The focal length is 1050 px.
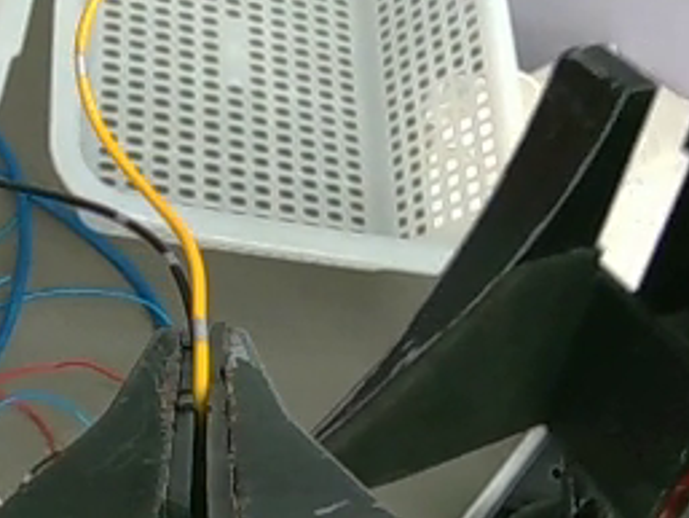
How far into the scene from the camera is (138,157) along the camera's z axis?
596mm

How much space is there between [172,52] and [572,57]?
441 millimetres

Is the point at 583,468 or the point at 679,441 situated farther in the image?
the point at 583,468

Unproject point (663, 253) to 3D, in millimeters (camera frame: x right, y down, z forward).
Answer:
(71, -1, 248)

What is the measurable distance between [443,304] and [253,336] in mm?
361

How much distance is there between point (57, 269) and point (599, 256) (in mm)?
370

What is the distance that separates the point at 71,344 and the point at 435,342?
345 mm

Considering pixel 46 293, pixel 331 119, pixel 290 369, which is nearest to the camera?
pixel 46 293

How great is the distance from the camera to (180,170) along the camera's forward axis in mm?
604

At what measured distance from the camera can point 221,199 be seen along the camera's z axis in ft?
1.999

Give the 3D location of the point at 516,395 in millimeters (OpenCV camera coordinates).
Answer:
(41, 33, 264)

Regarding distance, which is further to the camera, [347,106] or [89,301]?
[347,106]

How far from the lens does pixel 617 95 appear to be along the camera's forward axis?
0.720 feet

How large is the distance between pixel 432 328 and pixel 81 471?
15.2 centimetres

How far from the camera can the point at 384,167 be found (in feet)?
2.200

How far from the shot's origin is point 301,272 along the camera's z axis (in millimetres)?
623

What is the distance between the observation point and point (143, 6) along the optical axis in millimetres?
636

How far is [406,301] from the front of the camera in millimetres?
651

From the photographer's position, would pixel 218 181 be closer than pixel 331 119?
Yes

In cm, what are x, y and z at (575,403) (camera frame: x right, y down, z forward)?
(5.5, 3.5, 26.5)

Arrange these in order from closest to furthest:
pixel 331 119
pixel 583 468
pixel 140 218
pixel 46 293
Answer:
pixel 583 468 < pixel 140 218 < pixel 46 293 < pixel 331 119

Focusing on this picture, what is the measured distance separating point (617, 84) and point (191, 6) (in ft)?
1.560

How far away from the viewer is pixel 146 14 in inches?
24.95
